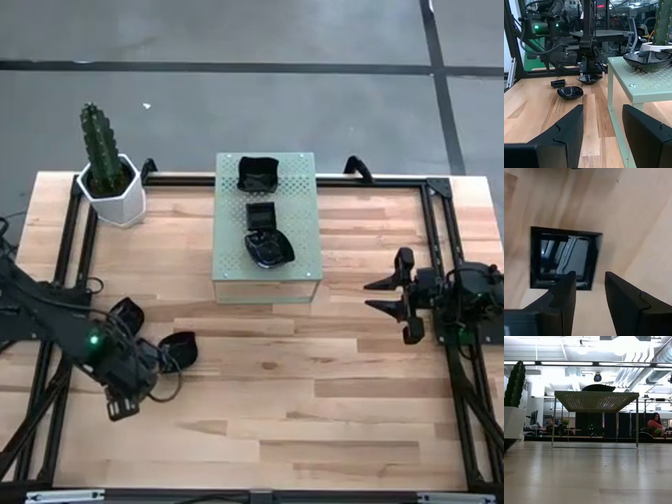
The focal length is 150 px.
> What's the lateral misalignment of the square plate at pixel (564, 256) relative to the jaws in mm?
25 mm left
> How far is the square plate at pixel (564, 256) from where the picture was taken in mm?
about 149 mm
